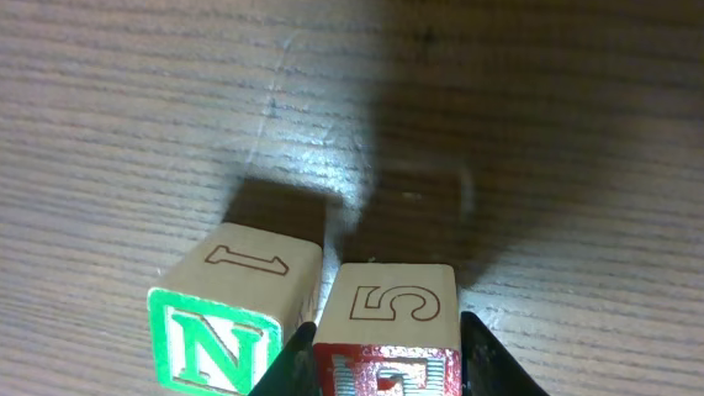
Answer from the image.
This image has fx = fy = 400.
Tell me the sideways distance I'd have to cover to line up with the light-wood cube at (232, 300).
Looks like 31 mm to the left.
